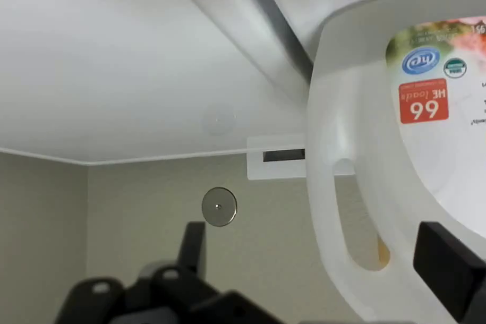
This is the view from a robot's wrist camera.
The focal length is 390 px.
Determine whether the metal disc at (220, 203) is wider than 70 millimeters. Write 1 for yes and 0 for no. 1
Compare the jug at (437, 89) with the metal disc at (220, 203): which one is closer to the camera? the jug
